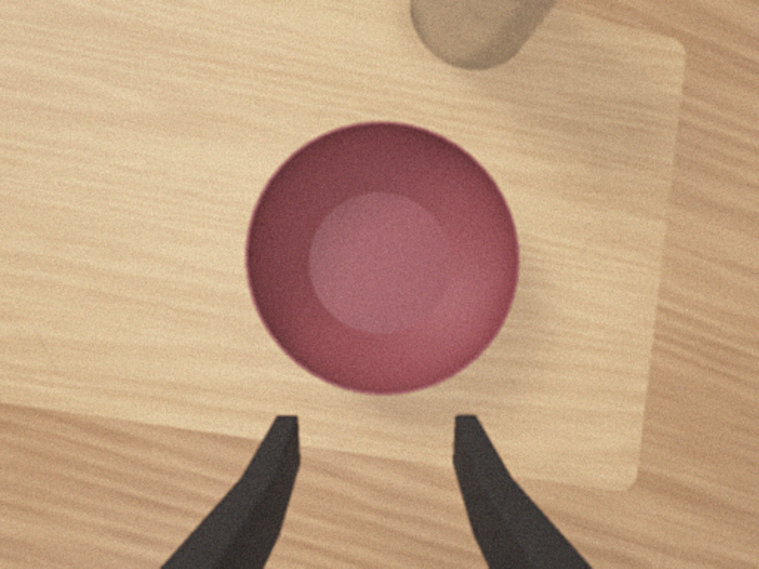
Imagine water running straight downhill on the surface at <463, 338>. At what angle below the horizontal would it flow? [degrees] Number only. 50
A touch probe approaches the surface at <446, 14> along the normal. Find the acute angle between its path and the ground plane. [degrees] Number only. 3
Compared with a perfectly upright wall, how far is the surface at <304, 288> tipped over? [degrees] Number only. 56
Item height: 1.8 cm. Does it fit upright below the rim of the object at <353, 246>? yes
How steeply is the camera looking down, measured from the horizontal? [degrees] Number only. 84
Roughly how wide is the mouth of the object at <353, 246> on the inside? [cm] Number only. 11.1
